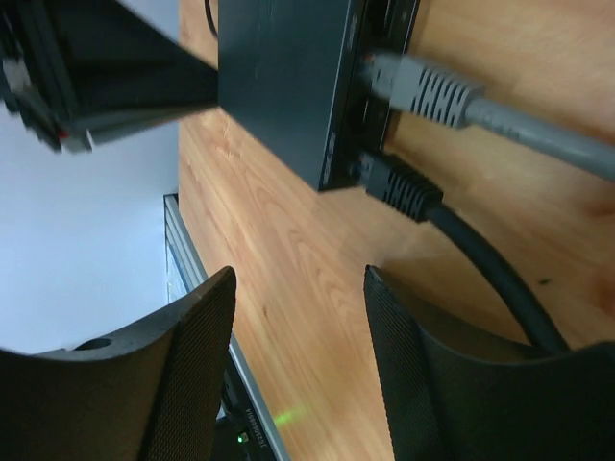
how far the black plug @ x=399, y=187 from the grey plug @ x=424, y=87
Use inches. 1.1 in
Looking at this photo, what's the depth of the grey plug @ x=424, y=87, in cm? 9.4 cm
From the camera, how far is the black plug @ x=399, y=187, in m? 0.110 m
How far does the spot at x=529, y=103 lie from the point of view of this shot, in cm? 8.8 cm
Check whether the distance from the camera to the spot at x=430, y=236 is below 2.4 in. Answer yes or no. No
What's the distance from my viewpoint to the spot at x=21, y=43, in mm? 144 mm
